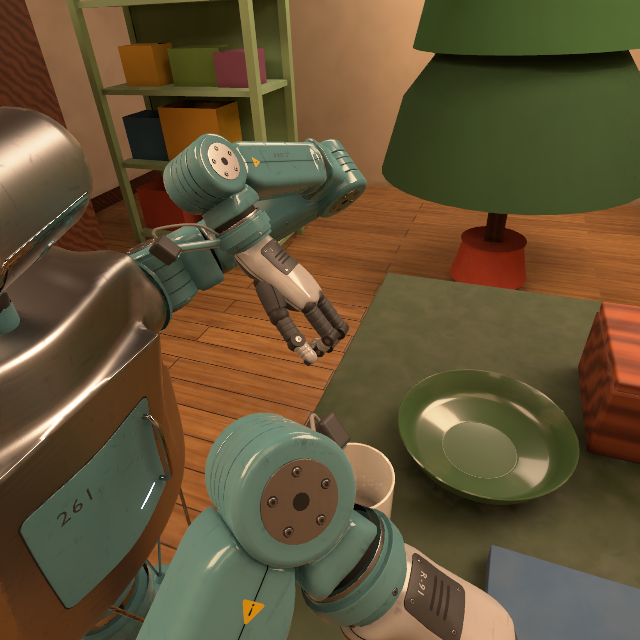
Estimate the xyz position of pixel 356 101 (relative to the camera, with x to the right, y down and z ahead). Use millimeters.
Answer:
(309, -1848, 3963)

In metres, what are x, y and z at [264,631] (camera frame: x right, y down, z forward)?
(-0.026, 0.147, 0.221)

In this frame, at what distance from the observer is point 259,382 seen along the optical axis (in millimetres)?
2133

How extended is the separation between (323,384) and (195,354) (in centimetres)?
68.3

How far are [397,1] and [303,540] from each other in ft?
13.531

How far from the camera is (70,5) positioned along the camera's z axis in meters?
2.651

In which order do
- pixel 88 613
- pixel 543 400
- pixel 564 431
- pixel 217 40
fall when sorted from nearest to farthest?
pixel 88 613 < pixel 564 431 < pixel 543 400 < pixel 217 40

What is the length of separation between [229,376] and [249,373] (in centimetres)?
9.3

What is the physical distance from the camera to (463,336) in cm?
99.5

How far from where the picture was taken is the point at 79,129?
12.348 feet

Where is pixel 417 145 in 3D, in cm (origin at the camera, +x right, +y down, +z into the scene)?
(44.5, -79.7, 213.9)

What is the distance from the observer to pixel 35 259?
39.1cm

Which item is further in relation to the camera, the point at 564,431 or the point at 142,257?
the point at 564,431

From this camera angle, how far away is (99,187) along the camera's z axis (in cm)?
404.6

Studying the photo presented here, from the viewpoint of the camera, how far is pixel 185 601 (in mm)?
213

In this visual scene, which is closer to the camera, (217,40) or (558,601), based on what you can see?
(558,601)

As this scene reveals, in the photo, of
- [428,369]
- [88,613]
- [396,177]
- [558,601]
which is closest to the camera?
[558,601]

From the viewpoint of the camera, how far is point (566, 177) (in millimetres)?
1885

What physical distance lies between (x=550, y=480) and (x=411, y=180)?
1.764 meters

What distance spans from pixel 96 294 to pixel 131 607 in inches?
23.70

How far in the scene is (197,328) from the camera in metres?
2.515

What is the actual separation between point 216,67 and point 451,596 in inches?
116.74

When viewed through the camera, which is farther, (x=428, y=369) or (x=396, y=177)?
(x=396, y=177)
